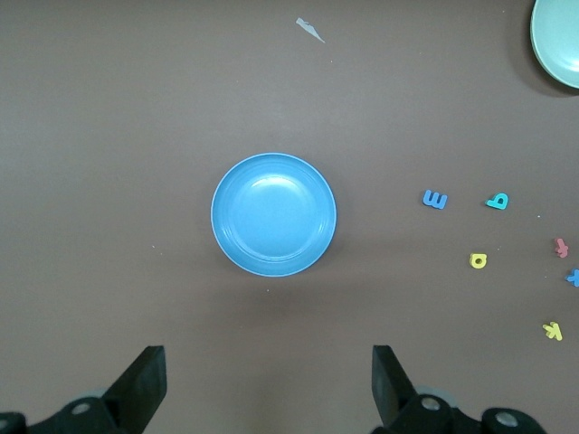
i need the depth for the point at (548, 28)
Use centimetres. 52.4 cm
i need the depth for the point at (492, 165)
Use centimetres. 56.2 cm
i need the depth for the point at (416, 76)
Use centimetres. 54.4 cm
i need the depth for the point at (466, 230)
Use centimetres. 57.7 cm
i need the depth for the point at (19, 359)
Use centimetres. 61.9 cm
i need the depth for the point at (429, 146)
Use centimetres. 55.9 cm
